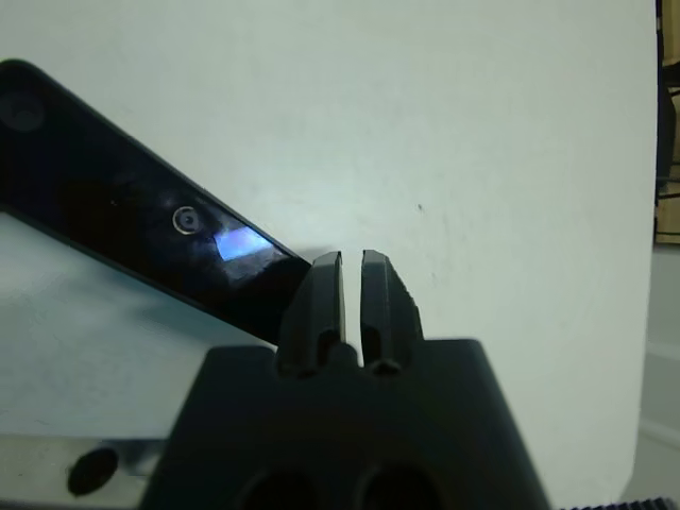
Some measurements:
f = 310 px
Query: Tell me which of the surface at 640,462 and the surface at 48,387 sits nearer to the lens.
Result: surface at 48,387
Query: Which is closer to the camera if you compare the surface at 629,412 and the surface at 541,451?
Result: surface at 541,451
Query: Tell me if the surface at 471,95 is beyond 70 millimetres from the camera.
Result: yes
Query: How far off is the surface at 429,24 from whoever took this picture, in mm? Just the number.
Result: 140
Query: How far away does the surface at 390,177 sit from the point where this was shot, in mm? Just the number.
Result: 139
Query: How long would a straight line from the surface at 390,177 to the surface at 640,462 be, in mm? Just the number.
Result: 2730
Query: What's the distance between the surface at 471,95 and the surface at 48,387, in mm? Just the number.
Result: 204
